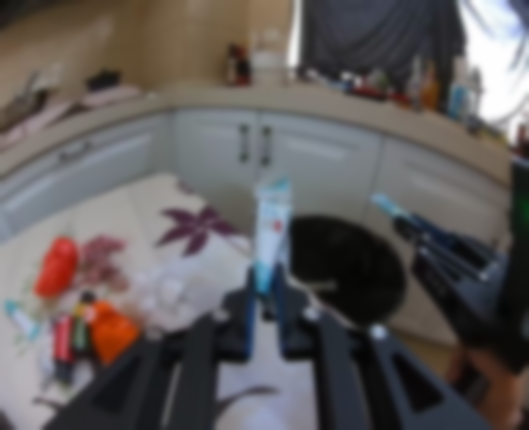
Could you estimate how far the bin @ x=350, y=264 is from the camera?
Maybe 43.3 cm.
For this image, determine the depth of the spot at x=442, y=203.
It's roughly 39.5 cm from the lens.
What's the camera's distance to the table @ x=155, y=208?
Roughly 32.0 cm.
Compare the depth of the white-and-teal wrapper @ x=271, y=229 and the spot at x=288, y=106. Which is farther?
The farther one is the spot at x=288, y=106.
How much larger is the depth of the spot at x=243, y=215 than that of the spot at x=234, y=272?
My estimate is 56.5 cm.
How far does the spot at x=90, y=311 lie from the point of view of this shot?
Depth: 12.9 cm.
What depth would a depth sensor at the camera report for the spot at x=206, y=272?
Depth: 21.8 cm.
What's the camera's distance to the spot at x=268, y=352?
The camera is 14.8 cm from the spot at x=268, y=352.
